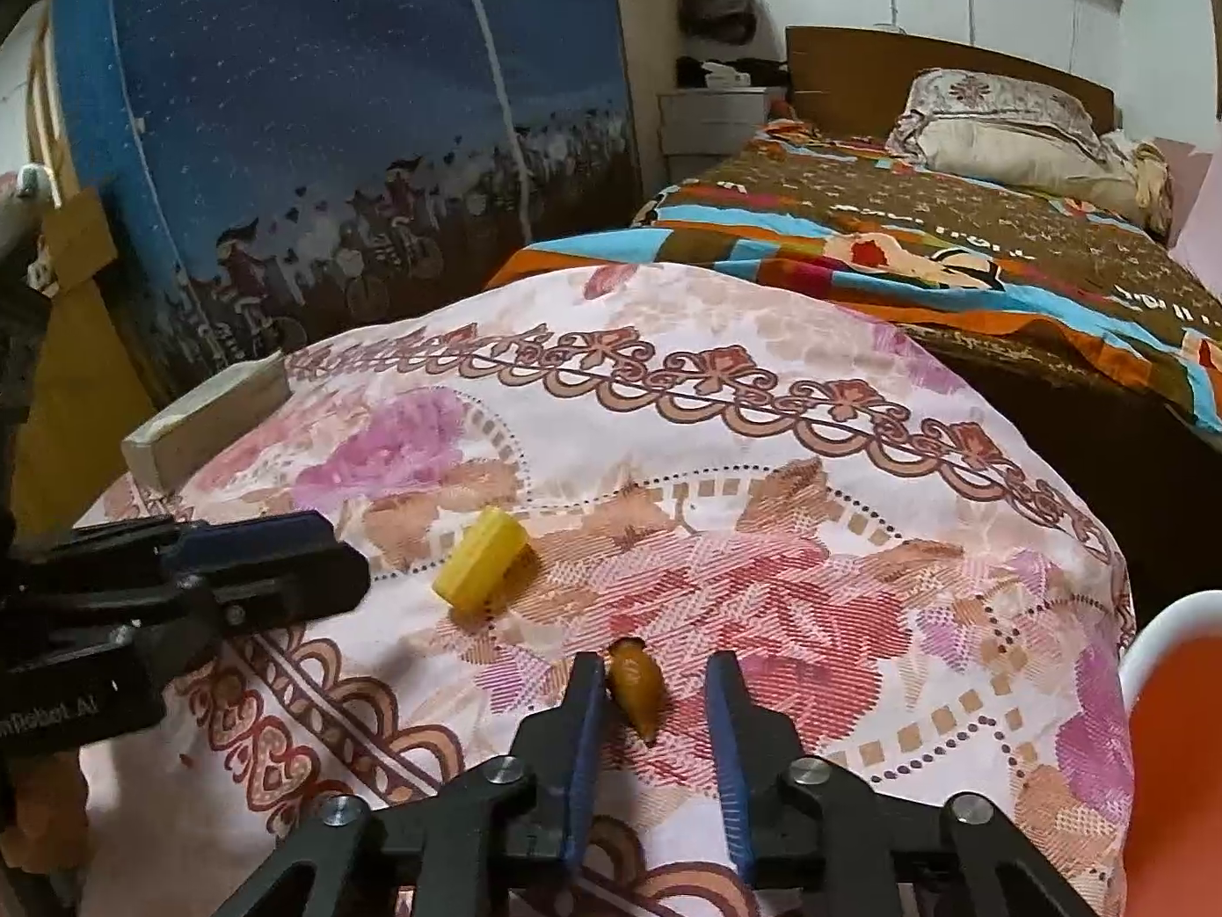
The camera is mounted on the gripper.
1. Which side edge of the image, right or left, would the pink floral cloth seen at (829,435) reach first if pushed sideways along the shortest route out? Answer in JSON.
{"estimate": "right"}
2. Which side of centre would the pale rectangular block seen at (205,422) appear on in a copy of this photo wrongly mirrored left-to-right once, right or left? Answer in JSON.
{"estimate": "right"}
